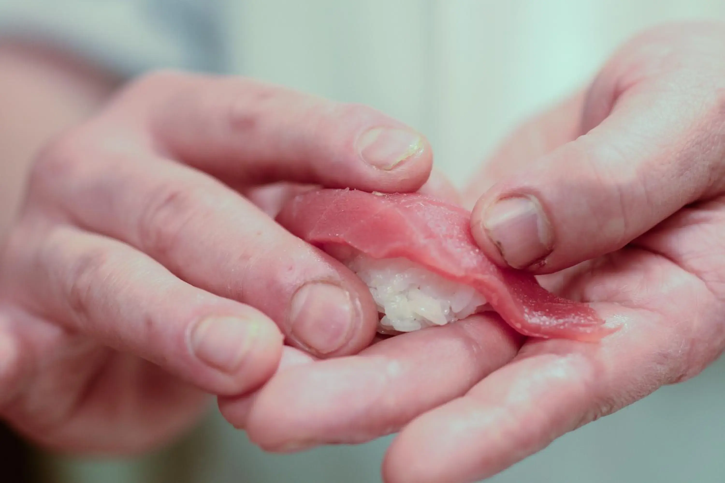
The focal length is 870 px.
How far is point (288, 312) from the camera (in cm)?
17.9
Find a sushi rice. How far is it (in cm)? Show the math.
Position in the image: (414, 294)
Opposite edges: (344, 262), (479, 310)
Size in pixels = √((479 - 344)² + (310 - 262)²) = 143 px
Real size ≈ 3.1 cm
Depth = focal length × real size / size in pixels = 870 × 3.1 / 143 = 18.9 cm
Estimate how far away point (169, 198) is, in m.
0.217
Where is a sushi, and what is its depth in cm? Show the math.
Position in the image: (428, 265)
Opposite edges: (286, 204), (599, 338)
Size in pixels = √((599 - 286)² + (338 - 204)²) = 340 px
Real size ≈ 7.3 cm
Depth = focal length × real size / size in pixels = 870 × 7.3 / 340 = 18.7 cm
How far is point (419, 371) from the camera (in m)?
0.165
